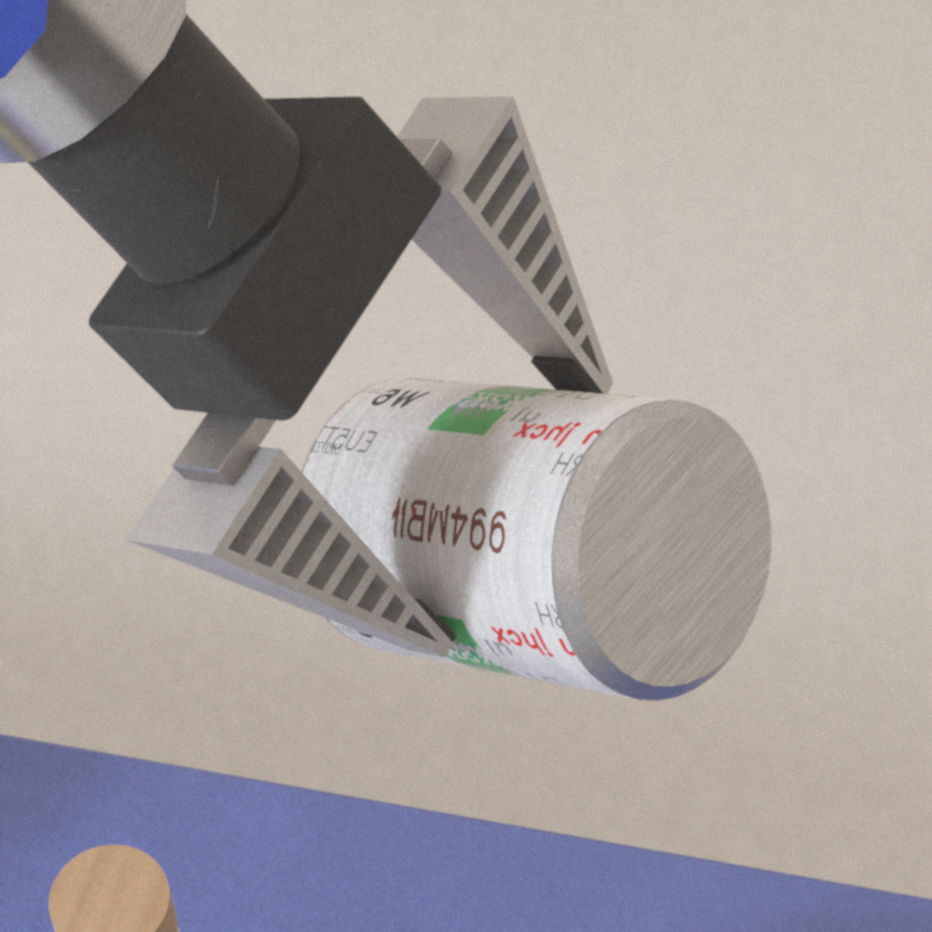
**Which of the can located at (556, 527) and the surface at (212, 28) is at the greater distance from the camera? Format: JSON**
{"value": "surface at (212, 28)"}

**Roughly how far is the can located at (556, 527) from the surface at (212, 28) in the actual scene? (Unit: millimetres) Roughly is fine. Format: JSON**
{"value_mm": 1770}

**Tell me the distance from the viewpoint to the surface at (459, 197). (Unit: millimetres) Roughly is fine. Format: JSON**
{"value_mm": 748}

**Need the closer of the surface at (248, 570) and the surface at (315, 774) to the camera. Format: JSON**
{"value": "surface at (248, 570)"}

**For this photo, is the surface at (357, 339) or the surface at (202, 459) closer to the camera? Format: JSON**
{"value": "surface at (202, 459)"}

**How far into the scene is the surface at (322, 179), counting from the camera? (Unit: millimetres) Roughly is fine. Format: JSON**
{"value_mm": 710}

**How far does the surface at (459, 197) sit from the surface at (202, 459)? (Unit: millimetres) Roughly is fine. Format: JSON**
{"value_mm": 91}

